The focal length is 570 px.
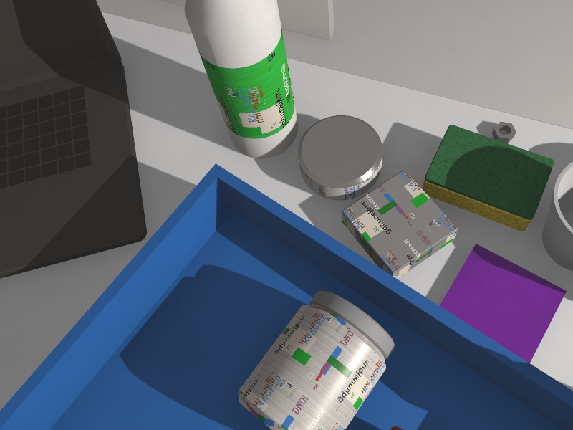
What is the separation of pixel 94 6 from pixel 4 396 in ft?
1.37

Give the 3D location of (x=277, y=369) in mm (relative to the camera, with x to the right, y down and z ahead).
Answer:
(-7, 118, 439)

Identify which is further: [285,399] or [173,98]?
[173,98]

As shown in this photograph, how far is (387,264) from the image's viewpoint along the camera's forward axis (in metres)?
0.52

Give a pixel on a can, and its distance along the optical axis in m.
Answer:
(340, 157), 0.568 m

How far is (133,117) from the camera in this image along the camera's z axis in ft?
2.17

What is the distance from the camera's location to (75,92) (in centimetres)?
67.1

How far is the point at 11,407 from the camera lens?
0.46 metres

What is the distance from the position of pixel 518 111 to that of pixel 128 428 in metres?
1.52

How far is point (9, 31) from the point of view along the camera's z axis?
2.095ft

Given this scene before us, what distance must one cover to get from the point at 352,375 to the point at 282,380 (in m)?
0.05

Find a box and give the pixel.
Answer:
(398,225)

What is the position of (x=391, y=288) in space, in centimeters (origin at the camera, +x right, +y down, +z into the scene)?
(8.5, 6.0, 46.5)

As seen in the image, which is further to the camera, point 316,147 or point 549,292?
point 316,147

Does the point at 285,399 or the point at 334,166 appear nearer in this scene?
the point at 285,399

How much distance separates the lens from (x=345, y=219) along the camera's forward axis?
0.56 m

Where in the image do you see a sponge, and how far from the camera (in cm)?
(488, 177), 54.2 cm

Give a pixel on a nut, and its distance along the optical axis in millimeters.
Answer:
(504, 127), 595 millimeters

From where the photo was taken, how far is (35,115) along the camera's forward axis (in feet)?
2.18

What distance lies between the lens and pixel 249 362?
0.53 metres

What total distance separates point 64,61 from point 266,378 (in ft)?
1.50
